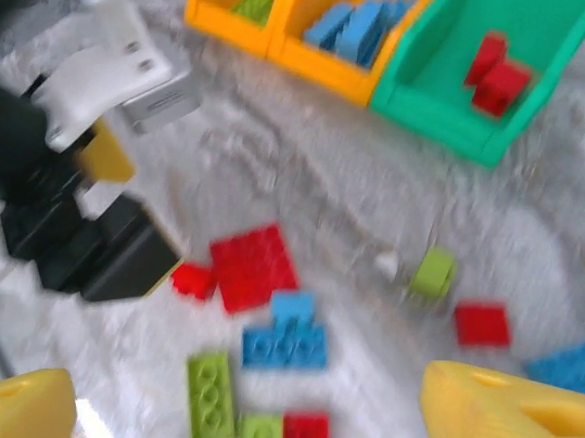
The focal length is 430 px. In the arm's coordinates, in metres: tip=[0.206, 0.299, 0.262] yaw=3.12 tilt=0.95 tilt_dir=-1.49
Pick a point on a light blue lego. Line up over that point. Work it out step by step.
Light blue lego: at (292, 308)
Going straight down, the gripper lands at: (293, 431)
Offset right in the picture ≈ 0.005 m
Offset up in the picture ≈ 0.084 m
Picture right, in the arm's axes = (cos(yaw), sin(yaw)) = (cos(3.12), sin(3.12)) = (-1.000, 0.022)
Picture up, in the arm's axes = (-sin(yaw), cos(yaw)) = (-0.022, -1.000)
Move = offset right × picture right + offset up × picture up = 0.005 × (-1.000, 0.022) + 0.084 × (-0.022, -1.000) = (-0.007, -0.084) m
Goal = tip + move = (0.206, 0.299) + (-0.007, -0.084) = (0.199, 0.215) m
Length of the move = √((-0.007)² + (-0.084)²) = 0.084 m
Lined up before moving (within 0.02 m)? 0.084 ≥ 0.02, so no
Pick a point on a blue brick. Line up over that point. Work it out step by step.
Blue brick: at (357, 37)
Going straight down, the gripper lands at: (293, 431)
Offset right in the picture ≈ 0.086 m
Offset up in the picture ≈ 0.329 m
Picture right, in the arm's axes = (cos(yaw), sin(yaw)) = (cos(3.12), sin(3.12)) = (-1.000, 0.022)
Picture up, in the arm's axes = (-sin(yaw), cos(yaw)) = (-0.022, -1.000)
Move = offset right × picture right + offset up × picture up = 0.086 × (-1.000, 0.022) + 0.329 × (-0.022, -1.000) = (-0.093, -0.327) m
Goal = tip + move = (0.206, 0.299) + (-0.093, -0.327) = (0.113, -0.028) m
Length of the move = √((-0.093)² + (-0.327)²) = 0.340 m
Lined up before moving (within 0.02 m)? 0.340 ≥ 0.02, so no
